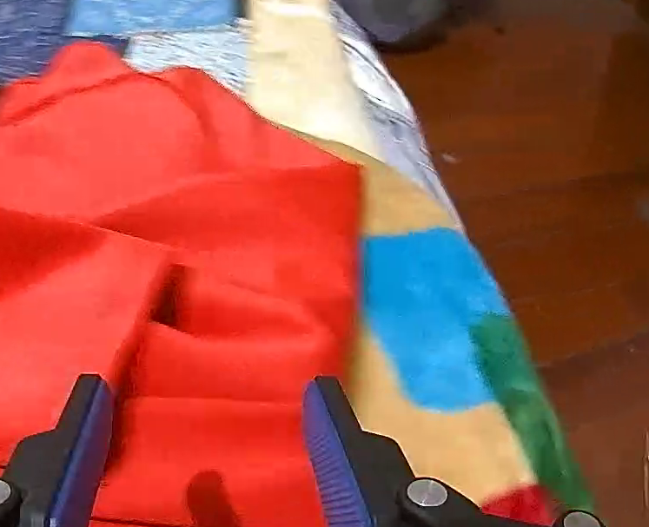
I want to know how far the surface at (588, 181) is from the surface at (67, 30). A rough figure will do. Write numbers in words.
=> Forty-one inches.
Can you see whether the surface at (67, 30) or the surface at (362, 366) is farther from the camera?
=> The surface at (67, 30).
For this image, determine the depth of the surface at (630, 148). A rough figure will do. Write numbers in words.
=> Forty-five inches.
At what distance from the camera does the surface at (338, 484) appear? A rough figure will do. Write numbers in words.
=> Four inches.
